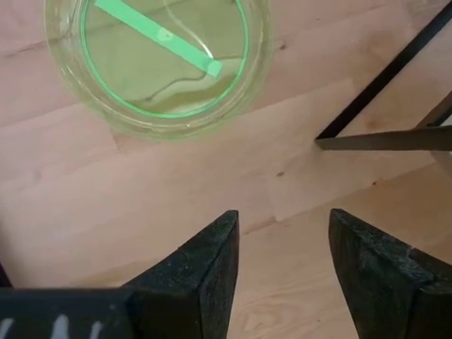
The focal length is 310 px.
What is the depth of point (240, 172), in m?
0.250
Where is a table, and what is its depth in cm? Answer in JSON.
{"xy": [281, 254], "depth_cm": 26.4}
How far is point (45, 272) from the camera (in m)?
0.237
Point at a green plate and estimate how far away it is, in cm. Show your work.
Pixel: (158, 56)
Edges: (60, 69), (264, 69)
Apparent span = 264 − 60 = 204 px
Physical span ≈ 15.1 cm
Depth = focal length × physical span / apparent span = 310 × 15.1 / 204 = 22.9 cm
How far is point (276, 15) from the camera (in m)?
0.238
